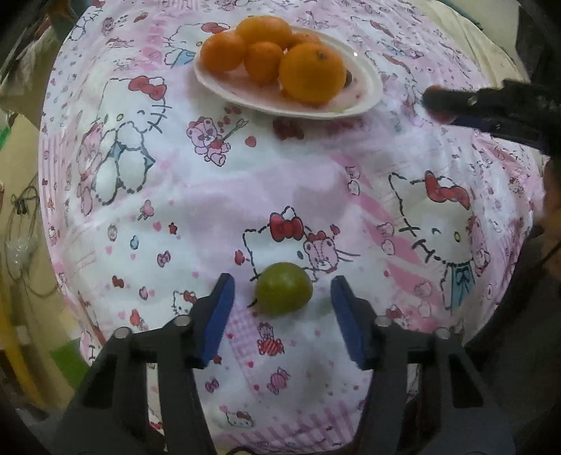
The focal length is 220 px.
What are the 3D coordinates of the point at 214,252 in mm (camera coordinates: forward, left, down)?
(125, 40, 17)

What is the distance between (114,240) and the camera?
0.11 metres

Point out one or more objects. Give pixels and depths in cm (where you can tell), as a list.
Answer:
- floor [22, 148]
- green fruit [283, 293]: 10.8 cm

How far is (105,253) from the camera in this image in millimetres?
102

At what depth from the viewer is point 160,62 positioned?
15.7 cm

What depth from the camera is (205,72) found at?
0.15 meters

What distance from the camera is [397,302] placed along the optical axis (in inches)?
5.02

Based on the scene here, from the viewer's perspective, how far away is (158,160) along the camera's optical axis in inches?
5.03

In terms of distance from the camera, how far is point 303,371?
108 mm

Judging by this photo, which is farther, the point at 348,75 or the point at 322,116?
the point at 348,75

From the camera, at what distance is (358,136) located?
177mm

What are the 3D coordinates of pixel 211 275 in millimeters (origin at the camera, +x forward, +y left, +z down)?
(119, 41, 30)

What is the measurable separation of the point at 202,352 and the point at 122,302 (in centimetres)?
7.6

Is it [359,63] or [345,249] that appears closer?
[345,249]

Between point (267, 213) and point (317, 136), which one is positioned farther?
point (317, 136)

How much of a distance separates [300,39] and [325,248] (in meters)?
0.23

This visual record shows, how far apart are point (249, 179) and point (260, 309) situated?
0.283ft

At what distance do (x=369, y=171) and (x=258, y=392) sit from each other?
185mm
